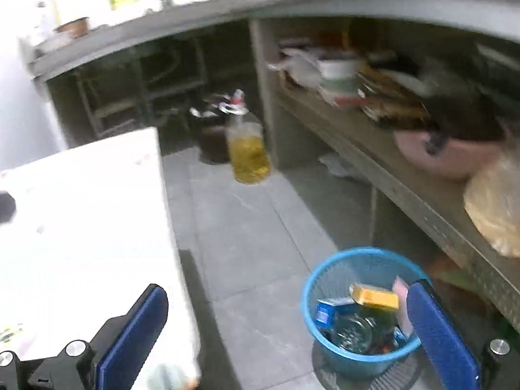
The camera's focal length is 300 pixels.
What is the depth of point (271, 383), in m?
0.591
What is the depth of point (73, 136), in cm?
119.9
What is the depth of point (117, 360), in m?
0.066
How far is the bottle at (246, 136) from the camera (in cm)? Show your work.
Actual span ≈ 15.0 cm
Endpoints: (227, 140), (263, 133)
Span in the image = √((263 − 227)² + (140 − 133)²) = 37 px
Distance = focal length × actual span ÷ span in the image = 300 × 15.0 ÷ 37 = 121.6 cm
